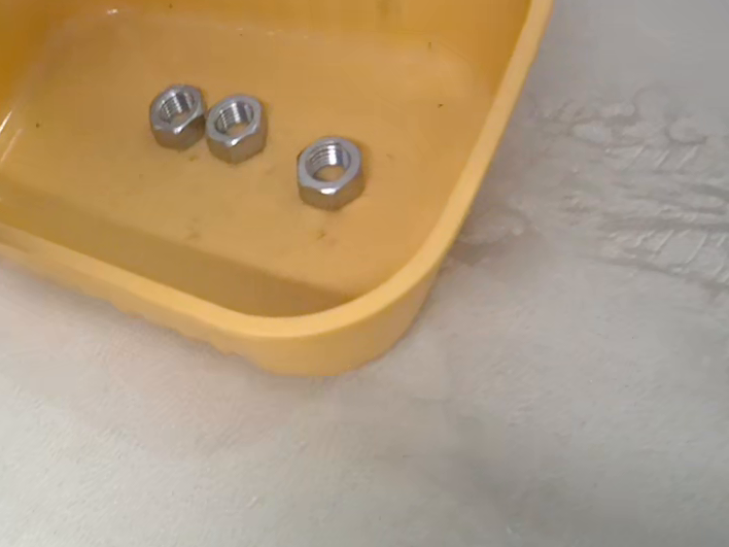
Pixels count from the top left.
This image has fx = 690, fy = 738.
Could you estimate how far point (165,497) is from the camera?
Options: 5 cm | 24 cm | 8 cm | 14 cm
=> 24 cm
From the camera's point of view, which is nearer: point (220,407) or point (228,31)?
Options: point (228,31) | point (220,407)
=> point (220,407)
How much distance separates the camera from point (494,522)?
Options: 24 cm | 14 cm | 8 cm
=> 24 cm
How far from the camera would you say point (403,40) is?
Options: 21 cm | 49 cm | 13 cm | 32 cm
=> 32 cm
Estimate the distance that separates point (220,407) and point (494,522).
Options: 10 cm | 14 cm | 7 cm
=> 10 cm
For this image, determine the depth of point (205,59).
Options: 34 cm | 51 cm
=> 34 cm
